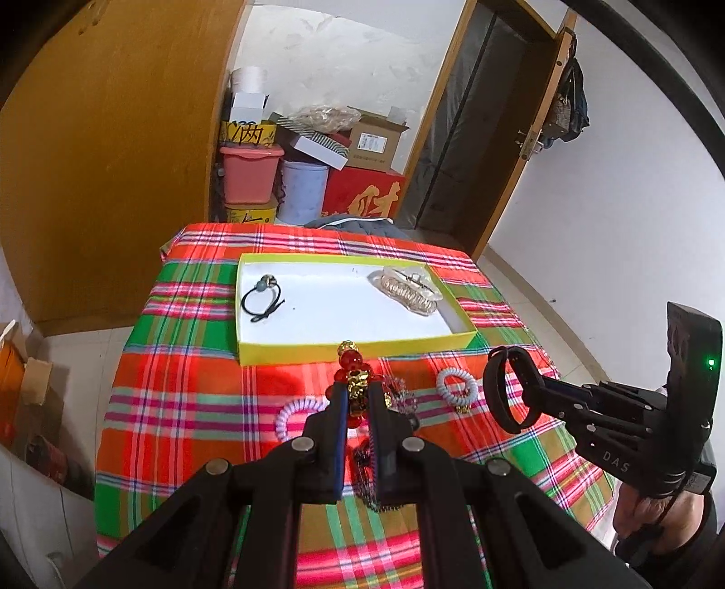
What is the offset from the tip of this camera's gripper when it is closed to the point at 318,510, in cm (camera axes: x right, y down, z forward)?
(-3.1, 11.1, 4.1)

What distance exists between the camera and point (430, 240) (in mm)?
2001

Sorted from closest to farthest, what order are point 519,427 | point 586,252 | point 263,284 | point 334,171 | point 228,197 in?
1. point 519,427
2. point 263,284
3. point 228,197
4. point 334,171
5. point 586,252

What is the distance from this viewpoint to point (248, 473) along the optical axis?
0.064 meters

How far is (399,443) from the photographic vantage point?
2.99 inches

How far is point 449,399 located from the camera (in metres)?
0.276

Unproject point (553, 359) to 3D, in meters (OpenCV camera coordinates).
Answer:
(1.135, 0.251, 1.339)

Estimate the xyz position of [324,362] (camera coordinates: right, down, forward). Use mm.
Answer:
(-36, 47, 279)

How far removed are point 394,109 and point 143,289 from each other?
118.4cm

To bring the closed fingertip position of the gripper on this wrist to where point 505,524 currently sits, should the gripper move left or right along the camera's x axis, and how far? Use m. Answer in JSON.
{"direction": "right", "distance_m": 0.032}

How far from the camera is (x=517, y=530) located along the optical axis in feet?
0.128

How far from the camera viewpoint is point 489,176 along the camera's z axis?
1745 millimetres

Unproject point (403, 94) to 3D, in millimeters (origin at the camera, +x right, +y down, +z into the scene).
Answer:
(214, -1080, 1023)

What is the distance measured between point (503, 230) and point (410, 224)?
2.493 feet

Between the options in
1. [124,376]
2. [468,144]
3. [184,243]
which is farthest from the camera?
[468,144]

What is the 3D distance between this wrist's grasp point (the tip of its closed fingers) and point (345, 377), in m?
0.014

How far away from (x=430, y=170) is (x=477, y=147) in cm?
45.5

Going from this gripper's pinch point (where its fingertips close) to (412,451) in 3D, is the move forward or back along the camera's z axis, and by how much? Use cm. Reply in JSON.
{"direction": "back", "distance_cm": 6.0}

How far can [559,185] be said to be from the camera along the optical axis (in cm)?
139.0

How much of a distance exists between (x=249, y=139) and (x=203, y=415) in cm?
89.5

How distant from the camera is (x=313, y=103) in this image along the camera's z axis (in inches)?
36.98

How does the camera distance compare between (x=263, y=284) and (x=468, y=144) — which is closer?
(x=263, y=284)

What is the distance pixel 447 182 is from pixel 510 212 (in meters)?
0.550

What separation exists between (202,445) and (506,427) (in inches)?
9.08

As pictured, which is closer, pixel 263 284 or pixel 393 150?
pixel 263 284

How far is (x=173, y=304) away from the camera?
272 millimetres

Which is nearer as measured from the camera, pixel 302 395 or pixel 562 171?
pixel 302 395
